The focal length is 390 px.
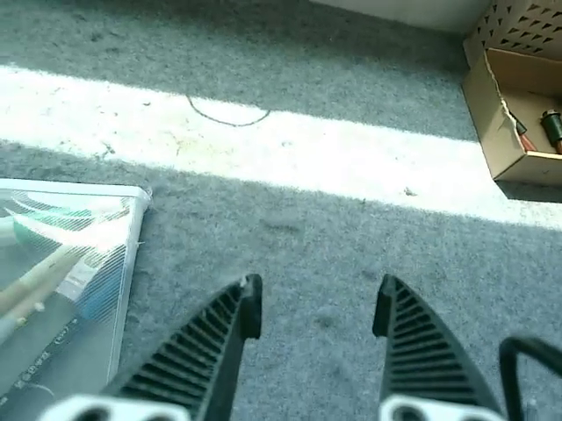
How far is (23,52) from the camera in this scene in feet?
1.182

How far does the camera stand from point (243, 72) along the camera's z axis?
0.412 m

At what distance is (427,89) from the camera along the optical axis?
0.478 meters

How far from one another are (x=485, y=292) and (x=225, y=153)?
0.892 feet

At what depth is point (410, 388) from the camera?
0.269 ft

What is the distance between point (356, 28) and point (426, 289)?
33.2 centimetres

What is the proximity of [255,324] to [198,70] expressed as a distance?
34.0 cm

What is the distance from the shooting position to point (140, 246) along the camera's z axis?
0.307 m

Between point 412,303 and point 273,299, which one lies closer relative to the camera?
point 412,303

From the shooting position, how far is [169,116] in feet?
1.201

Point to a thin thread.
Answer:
[233, 124]

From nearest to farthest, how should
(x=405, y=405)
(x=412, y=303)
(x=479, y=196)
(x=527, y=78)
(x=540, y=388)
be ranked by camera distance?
(x=405, y=405)
(x=412, y=303)
(x=540, y=388)
(x=479, y=196)
(x=527, y=78)

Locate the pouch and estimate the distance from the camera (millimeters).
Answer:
(62,272), 285 millimeters

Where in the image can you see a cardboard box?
(513, 113)

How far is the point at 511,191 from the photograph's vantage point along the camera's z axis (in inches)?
17.18

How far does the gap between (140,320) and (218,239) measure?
84mm

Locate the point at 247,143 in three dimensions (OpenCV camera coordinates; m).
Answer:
(-0.041, -0.064, 0.374)

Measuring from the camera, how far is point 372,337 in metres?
0.321

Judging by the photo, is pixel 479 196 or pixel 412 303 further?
pixel 479 196

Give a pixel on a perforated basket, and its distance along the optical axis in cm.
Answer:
(522, 27), 46.8 cm

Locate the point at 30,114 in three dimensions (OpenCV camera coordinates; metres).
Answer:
(-0.219, -0.081, 0.334)
